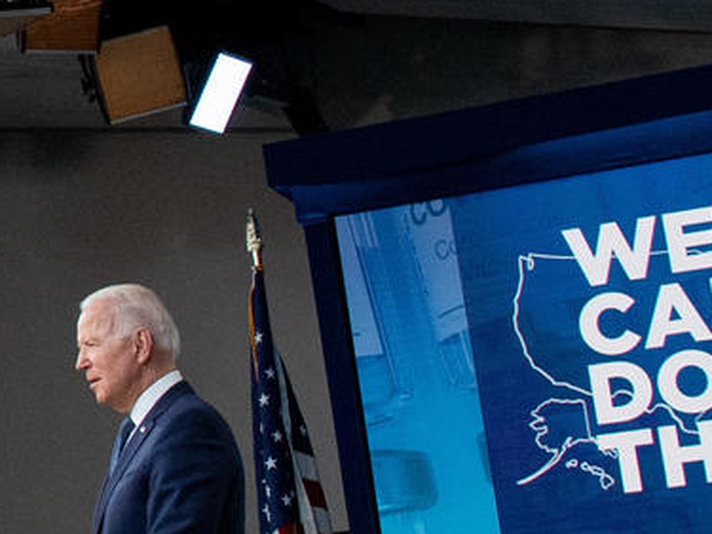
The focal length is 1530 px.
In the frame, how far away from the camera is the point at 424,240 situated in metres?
2.26

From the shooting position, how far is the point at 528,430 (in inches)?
86.0

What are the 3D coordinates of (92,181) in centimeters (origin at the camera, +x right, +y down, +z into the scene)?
(-142, -46, 837)

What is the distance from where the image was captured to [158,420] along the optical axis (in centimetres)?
312

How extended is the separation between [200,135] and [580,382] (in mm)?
6367

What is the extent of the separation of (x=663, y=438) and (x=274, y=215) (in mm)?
6152

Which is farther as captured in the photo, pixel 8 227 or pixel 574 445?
pixel 8 227

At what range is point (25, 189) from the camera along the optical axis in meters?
8.37

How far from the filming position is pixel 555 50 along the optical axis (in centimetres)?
756

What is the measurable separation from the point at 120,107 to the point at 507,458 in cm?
485

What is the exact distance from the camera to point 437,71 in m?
7.81

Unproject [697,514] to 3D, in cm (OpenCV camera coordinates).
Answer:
(47, 34, 210)

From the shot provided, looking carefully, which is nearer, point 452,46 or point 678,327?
point 678,327

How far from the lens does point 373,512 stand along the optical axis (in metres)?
2.23

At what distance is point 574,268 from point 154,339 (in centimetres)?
133

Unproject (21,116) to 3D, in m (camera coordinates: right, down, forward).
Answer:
(-1.75, -0.79, 8.15)

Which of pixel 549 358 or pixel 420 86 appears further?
pixel 420 86

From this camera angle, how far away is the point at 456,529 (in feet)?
7.26

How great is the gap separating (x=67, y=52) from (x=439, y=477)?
4.66 meters

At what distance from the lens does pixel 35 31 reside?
6241mm

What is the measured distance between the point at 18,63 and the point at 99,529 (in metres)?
4.40
